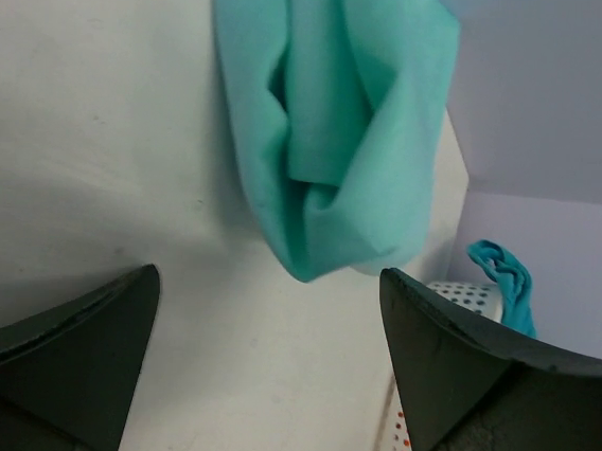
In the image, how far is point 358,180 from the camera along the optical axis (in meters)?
0.147

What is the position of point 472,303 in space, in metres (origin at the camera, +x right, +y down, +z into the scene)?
(0.165, 0.075, 0.408)

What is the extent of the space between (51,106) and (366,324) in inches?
11.34

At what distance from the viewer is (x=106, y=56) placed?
0.397ft

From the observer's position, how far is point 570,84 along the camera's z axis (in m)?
0.354

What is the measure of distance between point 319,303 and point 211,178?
0.426 feet

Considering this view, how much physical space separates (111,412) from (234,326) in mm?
90

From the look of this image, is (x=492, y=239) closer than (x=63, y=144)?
No

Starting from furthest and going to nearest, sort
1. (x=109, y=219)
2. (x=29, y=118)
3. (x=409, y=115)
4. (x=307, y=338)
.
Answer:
(x=307, y=338) > (x=409, y=115) > (x=109, y=219) > (x=29, y=118)

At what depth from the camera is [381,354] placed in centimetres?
39.1

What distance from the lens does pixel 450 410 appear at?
0.087 m

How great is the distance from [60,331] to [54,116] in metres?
0.062

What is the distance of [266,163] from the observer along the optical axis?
15.3 centimetres

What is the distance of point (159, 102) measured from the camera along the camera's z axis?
140 millimetres

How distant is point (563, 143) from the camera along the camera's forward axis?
1.468 feet

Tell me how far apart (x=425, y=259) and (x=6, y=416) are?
0.449m

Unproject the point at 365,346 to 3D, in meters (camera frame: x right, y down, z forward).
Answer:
(0.053, 0.102, 0.351)

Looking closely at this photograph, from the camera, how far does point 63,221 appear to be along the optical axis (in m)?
0.118

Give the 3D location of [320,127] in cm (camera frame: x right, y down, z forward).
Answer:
(0.7, -3.7, 15.9)

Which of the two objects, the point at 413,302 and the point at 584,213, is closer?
the point at 413,302

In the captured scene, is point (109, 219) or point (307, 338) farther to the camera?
point (307, 338)

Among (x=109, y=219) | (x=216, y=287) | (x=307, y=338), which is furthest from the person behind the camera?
(x=307, y=338)

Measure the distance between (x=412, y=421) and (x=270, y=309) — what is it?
0.118 meters
